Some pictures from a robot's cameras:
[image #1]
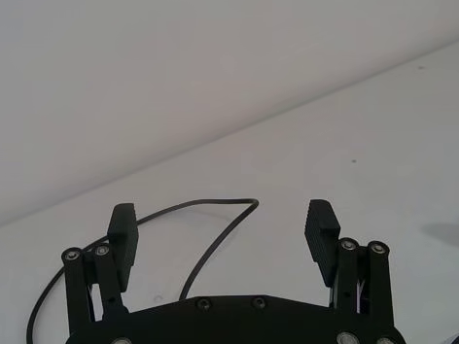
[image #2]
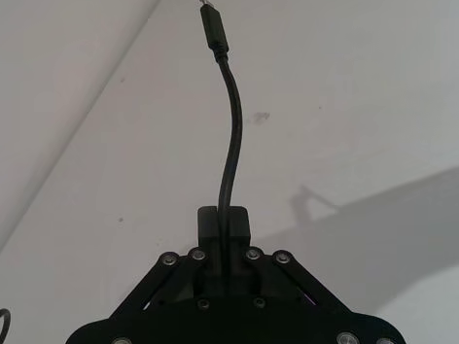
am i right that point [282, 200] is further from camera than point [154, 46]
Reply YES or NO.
NO

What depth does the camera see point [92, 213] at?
43.3 centimetres

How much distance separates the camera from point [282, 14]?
52.5 centimetres

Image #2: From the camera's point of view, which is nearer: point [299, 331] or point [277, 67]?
point [299, 331]

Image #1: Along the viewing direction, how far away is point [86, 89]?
45.9 centimetres

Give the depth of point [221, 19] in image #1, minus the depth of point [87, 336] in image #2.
39.0 centimetres

